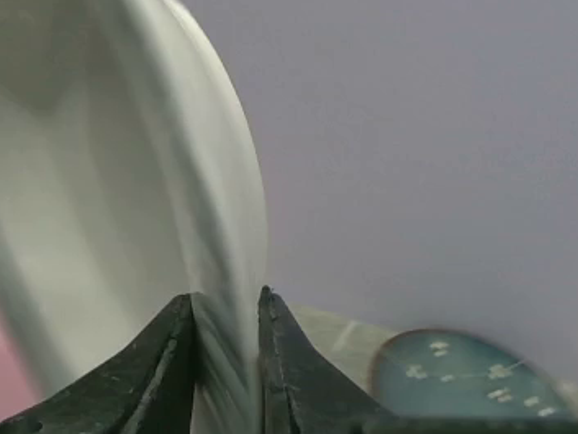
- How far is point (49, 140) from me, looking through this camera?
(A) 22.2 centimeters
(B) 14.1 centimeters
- (A)
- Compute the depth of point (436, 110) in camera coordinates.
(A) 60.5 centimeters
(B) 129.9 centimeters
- (A)
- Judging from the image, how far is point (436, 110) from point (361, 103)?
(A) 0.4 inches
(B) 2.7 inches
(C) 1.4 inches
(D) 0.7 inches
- (B)
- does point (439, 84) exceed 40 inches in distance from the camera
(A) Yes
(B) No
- (B)
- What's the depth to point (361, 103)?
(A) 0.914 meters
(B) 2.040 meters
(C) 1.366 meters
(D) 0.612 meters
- (D)
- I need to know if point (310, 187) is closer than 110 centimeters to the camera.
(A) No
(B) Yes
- (B)
